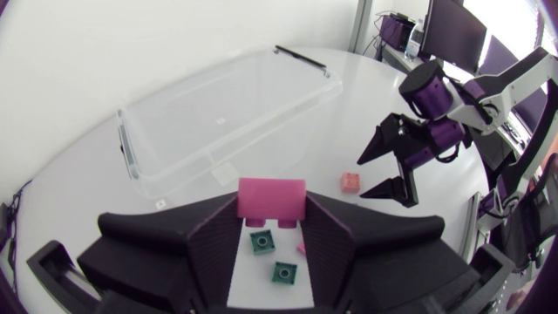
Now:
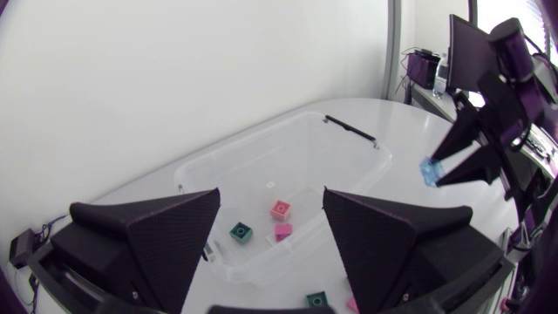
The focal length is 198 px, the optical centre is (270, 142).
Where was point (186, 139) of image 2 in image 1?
[142, 82]
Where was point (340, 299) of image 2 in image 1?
[290, 240]
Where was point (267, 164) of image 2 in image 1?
[213, 92]
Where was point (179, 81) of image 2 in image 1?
[137, 24]
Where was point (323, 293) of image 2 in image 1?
[270, 233]
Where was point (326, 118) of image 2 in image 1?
[276, 48]
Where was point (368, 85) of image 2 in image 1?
[337, 39]
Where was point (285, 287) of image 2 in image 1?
hidden
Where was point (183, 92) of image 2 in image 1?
[141, 35]
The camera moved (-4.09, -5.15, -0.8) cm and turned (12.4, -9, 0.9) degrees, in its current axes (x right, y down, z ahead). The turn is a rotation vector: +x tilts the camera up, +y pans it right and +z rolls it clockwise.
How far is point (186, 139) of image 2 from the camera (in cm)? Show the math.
In image 1: (142, 82)
Lens distortion: too large to triangulate
Estimated depth ≈ 57.8 cm
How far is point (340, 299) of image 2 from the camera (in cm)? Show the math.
In image 1: (290, 240)
Lens distortion: too large to triangulate
Estimated depth ≈ 23.0 cm
